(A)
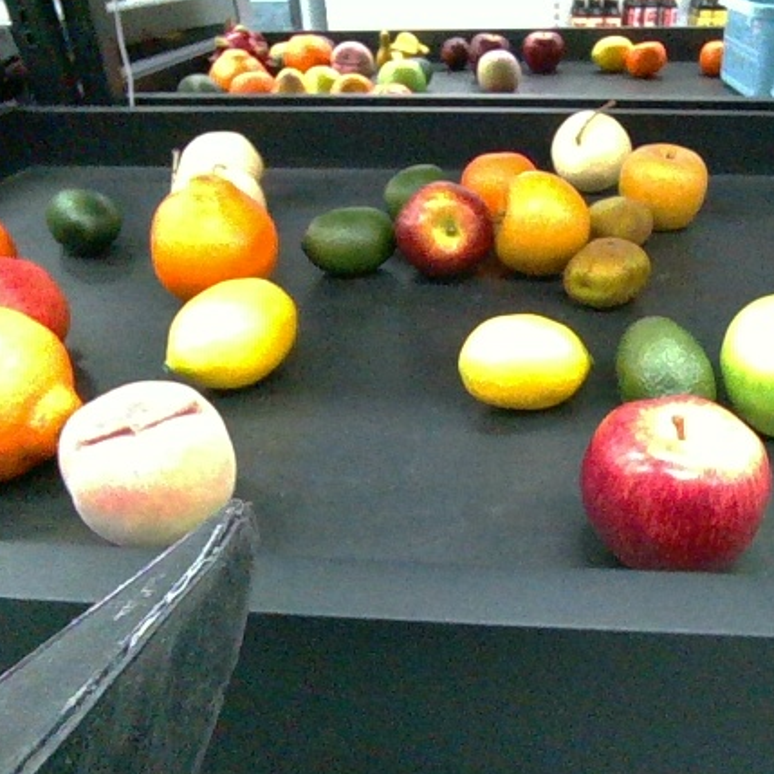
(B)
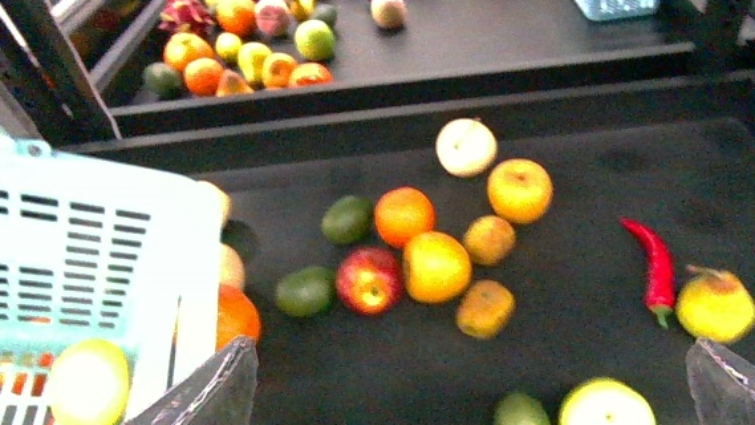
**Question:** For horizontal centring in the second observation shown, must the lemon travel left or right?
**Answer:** right

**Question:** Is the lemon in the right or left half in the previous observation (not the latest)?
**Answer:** right

